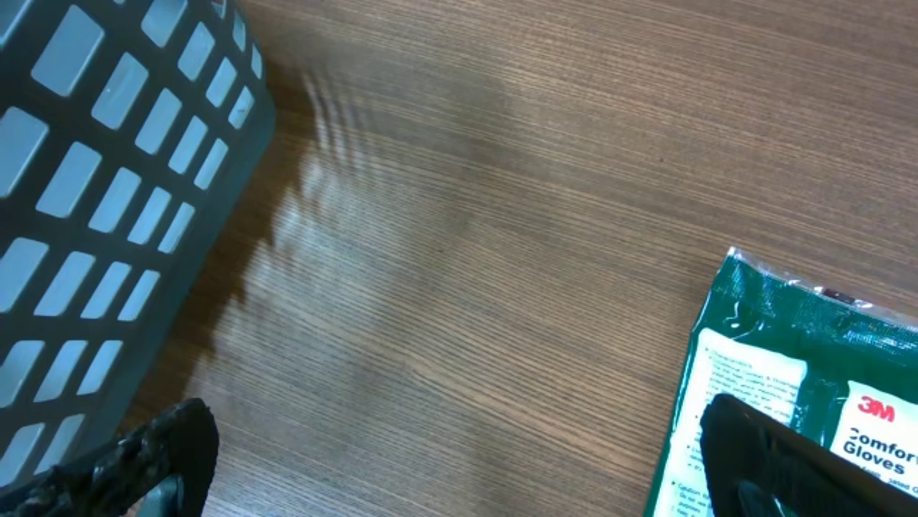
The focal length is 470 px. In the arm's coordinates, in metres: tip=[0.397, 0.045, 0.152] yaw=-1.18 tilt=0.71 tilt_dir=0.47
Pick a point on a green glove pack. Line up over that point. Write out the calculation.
Green glove pack: pixel (798, 349)
Spot straight below the gripper: (478, 397)
Gap right in the image ≈ 0.164 m
Gap up in the image ≈ 0.025 m
Image right, in the arm's axes = (cos(yaw), sin(yaw)) = (cos(-1.18), sin(-1.18)) = (0.381, -0.925)
Image up, in the arm's axes = (-sin(yaw), cos(yaw)) = (0.925, 0.381)
Move = gap right × image right + gap up × image up = 0.164 × (0.381, -0.925) + 0.025 × (0.925, 0.381) = (0.086, -0.142) m
Goal = tip + move = (0.397, 0.045) + (0.086, -0.142) = (0.483, -0.097) m
Length of the move = √(0.086² + (-0.142)²) = 0.166 m
Lined up to begin with (within 0.02 m)? 0.166 ≥ 0.02, so no
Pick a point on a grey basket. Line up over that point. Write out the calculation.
Grey basket: pixel (138, 108)
Spot straight below the gripper: (478, 397)
Gap right in the image ≈ -0.130 m
Gap up in the image ≈ 0.110 m
Image right, in the arm's axes = (cos(yaw), sin(yaw)) = (cos(-1.18), sin(-1.18)) = (0.381, -0.925)
Image up, in the arm's axes = (-sin(yaw), cos(yaw)) = (0.925, 0.381)
Move = gap right × image right + gap up × image up = -0.130 × (0.381, -0.925) + 0.110 × (0.925, 0.381) = (0.052, 0.162) m
Goal = tip + move = (0.397, 0.045) + (0.052, 0.162) = (0.449, 0.207) m
Length of the move = √(0.052² + 0.162²) = 0.170 m
Lined up to begin with (within 0.02 m)? 0.170 ≥ 0.02, so no
